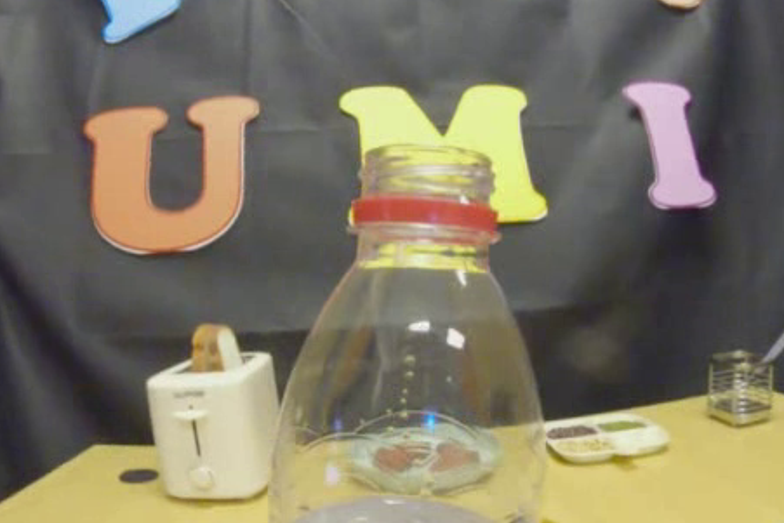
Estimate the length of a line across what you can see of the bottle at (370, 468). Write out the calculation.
Real size ~ 5.4 cm
Opposite edges: (272, 459), (541, 484)
Size in pixels = sqrt((541 - 272)**2 + (484 - 459)**2) = 270 px
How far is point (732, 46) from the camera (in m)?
1.011
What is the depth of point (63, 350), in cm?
85.6
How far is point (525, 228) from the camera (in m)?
0.938
